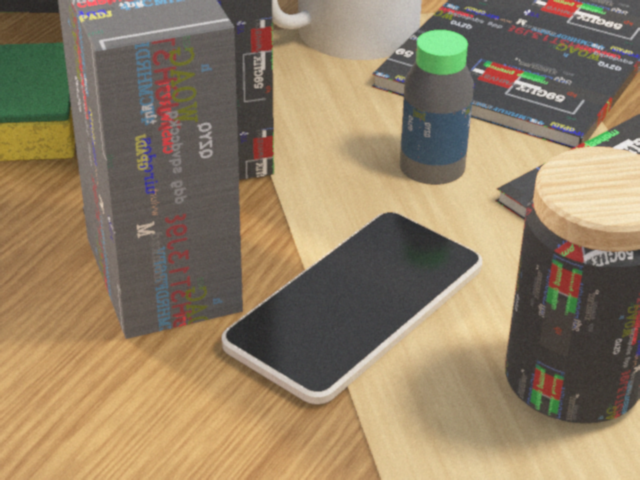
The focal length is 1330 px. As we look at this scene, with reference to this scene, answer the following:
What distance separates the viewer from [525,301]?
2.122 feet

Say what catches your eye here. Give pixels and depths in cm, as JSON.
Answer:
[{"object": "box", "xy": [158, 155], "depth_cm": 65.7}, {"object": "bottle", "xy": [437, 110], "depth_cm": 80.0}]

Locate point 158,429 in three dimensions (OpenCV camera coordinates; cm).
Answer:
(-8.2, 9.6, 67.1)

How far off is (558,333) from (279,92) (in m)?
0.348

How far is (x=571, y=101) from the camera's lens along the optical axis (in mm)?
893

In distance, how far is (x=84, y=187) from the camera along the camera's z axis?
75.2cm

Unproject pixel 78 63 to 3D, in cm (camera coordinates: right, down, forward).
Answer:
(-12.2, -8.9, 66.9)

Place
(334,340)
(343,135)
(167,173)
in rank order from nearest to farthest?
1. (167,173)
2. (334,340)
3. (343,135)

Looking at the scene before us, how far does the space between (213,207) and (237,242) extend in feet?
0.096

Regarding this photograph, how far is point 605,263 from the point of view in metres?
0.604

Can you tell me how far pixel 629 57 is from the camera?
939 millimetres

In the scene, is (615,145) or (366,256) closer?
(366,256)

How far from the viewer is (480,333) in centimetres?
72.7

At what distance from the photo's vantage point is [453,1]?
1000 mm

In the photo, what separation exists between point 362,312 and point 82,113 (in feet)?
0.606

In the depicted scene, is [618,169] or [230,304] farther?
[230,304]

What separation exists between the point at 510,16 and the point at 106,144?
0.436m

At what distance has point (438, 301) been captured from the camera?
738 millimetres
